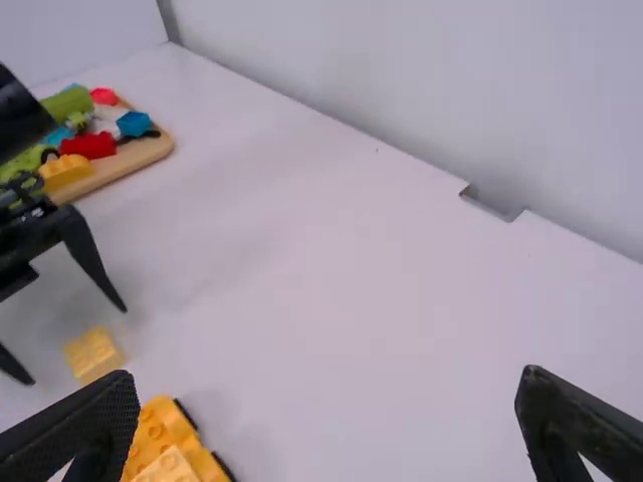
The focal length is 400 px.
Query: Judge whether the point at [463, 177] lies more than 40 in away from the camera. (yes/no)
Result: no
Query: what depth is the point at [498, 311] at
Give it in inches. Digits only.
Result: 13.0
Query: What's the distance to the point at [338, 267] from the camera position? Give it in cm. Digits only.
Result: 37.5
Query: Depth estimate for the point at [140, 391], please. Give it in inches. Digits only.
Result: 11.7
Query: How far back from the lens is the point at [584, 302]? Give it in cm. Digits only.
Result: 33.4
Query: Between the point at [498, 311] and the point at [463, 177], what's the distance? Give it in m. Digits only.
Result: 0.208
